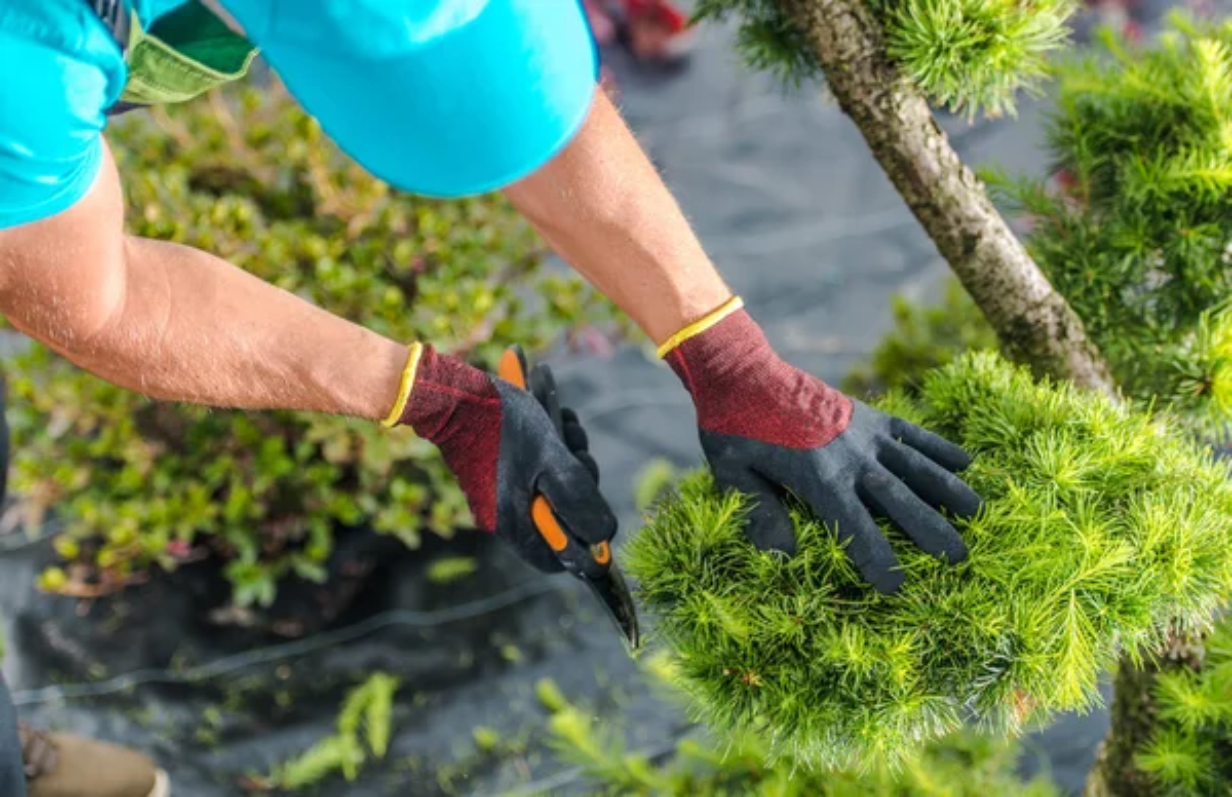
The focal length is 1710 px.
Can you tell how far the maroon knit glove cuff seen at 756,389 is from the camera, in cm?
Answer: ~101.4 cm
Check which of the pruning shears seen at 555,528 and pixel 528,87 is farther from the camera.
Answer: the pruning shears seen at 555,528
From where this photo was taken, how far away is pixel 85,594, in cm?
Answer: ~152.0 cm
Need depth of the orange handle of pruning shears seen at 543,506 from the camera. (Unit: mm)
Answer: ~1081 mm
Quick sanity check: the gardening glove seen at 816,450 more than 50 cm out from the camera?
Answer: yes
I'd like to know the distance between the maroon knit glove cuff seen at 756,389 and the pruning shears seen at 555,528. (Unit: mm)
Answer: ~164 mm
